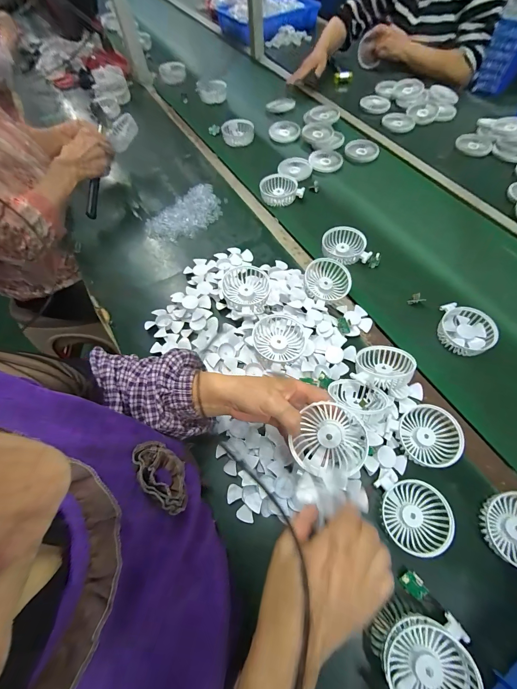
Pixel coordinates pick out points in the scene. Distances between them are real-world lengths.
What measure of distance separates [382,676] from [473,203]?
0.926m

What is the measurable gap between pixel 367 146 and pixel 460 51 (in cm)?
65.0

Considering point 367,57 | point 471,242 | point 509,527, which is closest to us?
point 509,527

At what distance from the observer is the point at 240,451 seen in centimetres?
42.1

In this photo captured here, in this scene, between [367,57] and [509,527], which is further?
[367,57]

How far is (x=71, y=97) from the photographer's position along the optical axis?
128.9 centimetres

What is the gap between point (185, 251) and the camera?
0.690 m

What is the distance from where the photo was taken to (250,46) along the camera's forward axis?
1355 mm

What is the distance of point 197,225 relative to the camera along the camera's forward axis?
721mm

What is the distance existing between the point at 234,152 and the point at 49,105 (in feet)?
3.013

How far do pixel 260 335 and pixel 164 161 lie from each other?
67.8cm

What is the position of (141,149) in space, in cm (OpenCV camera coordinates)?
(-34.9, -57.0, 94.9)

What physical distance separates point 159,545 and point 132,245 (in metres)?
0.680

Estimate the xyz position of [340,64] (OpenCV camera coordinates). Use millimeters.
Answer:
(310, -1023, 1178)

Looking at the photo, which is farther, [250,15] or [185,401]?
[250,15]

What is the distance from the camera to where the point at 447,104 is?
938 millimetres

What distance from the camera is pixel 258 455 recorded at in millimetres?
410

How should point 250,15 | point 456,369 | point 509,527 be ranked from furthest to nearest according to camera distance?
point 250,15, point 456,369, point 509,527

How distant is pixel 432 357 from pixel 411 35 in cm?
133.1

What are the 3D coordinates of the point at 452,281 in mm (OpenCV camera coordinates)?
(400, -121, 585)

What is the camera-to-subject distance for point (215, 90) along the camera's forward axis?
3.620ft

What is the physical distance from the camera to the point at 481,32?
104.1 centimetres

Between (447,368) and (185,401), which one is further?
(447,368)
